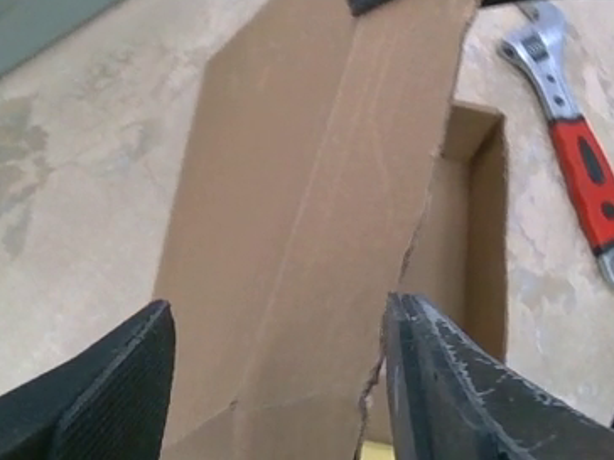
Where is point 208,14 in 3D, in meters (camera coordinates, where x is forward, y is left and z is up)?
(0.541, 0.075, 0.163)

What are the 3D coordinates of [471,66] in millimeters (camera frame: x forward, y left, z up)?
(556, -128, 128)

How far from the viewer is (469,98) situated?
0.54 meters

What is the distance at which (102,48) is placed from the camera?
0.52m

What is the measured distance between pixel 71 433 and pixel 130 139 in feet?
1.39

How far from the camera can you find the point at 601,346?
0.47 m

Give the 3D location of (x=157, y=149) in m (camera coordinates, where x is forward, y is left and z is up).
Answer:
(0.489, 0.100, 0.055)

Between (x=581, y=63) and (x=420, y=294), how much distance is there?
9.98 inches

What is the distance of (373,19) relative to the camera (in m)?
0.25

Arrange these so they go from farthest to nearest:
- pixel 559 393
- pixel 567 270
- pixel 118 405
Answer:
1. pixel 567 270
2. pixel 559 393
3. pixel 118 405

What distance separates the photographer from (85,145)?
0.48 metres

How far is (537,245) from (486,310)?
0.288 ft

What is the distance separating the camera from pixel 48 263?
1.463 feet

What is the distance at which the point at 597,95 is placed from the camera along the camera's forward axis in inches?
22.14

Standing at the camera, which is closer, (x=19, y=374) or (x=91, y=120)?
(x=19, y=374)

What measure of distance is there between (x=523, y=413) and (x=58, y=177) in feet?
1.41

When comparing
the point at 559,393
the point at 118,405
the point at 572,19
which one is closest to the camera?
the point at 118,405

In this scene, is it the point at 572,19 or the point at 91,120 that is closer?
the point at 91,120

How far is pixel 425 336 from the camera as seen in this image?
4.56 inches

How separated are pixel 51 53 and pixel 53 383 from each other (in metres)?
0.46

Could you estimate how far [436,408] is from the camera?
93mm

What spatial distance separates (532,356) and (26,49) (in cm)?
39.0

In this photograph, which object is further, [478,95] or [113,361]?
[478,95]
